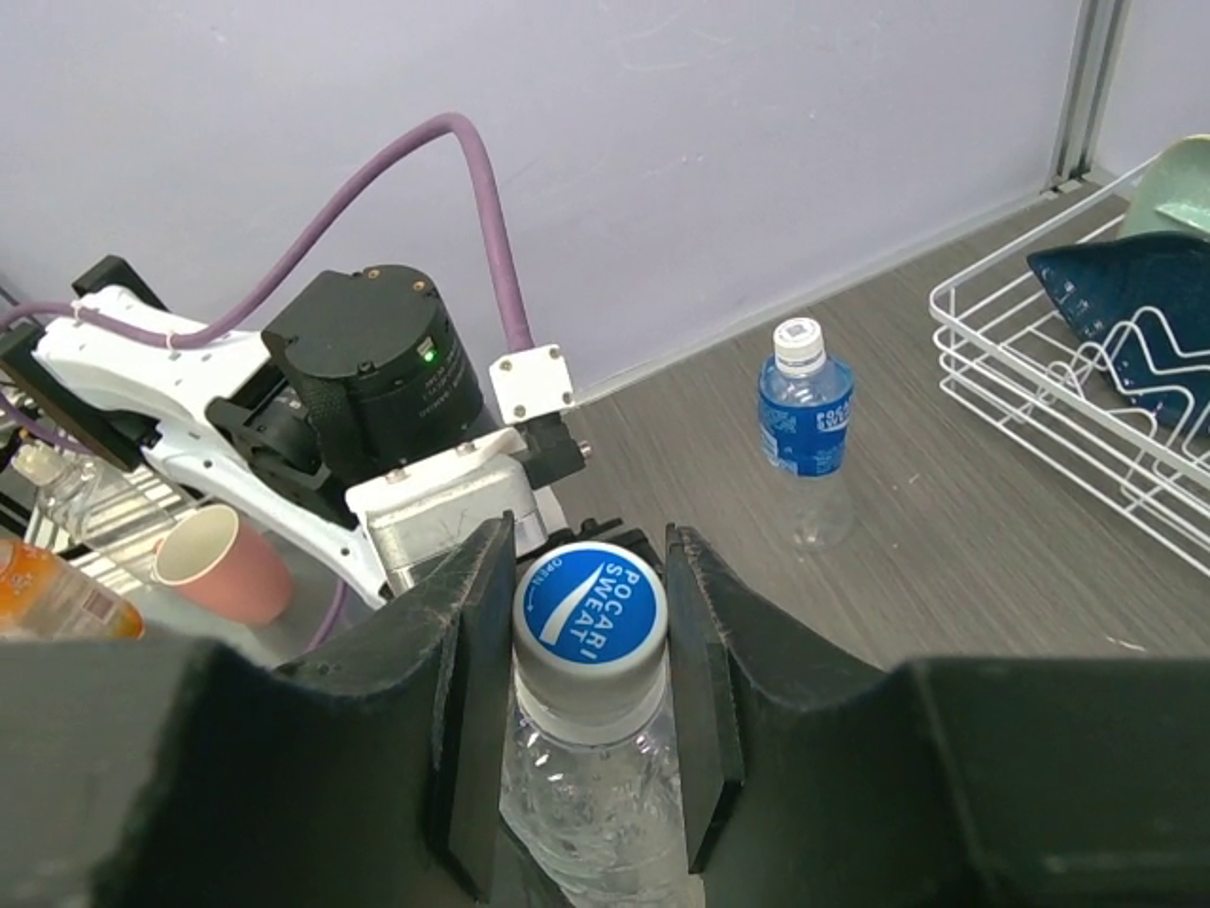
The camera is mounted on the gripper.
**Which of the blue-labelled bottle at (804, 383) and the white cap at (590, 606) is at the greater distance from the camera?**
The blue-labelled bottle.

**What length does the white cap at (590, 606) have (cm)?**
3.8 centimeters.

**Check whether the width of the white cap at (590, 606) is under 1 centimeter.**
No.

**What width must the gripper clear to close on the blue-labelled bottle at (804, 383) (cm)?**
5.4 centimeters.

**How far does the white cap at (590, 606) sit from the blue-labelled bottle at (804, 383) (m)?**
0.373 meters.

